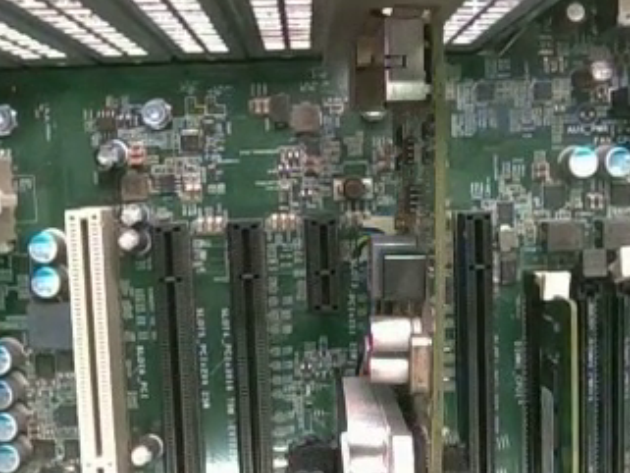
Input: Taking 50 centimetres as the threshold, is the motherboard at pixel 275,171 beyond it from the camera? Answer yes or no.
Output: No
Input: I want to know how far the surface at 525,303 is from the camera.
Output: 21.5 centimetres
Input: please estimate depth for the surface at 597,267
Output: 19.5 centimetres
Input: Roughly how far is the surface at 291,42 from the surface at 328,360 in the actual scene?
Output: 8.7 centimetres
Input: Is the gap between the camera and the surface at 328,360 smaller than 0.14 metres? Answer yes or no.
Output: No
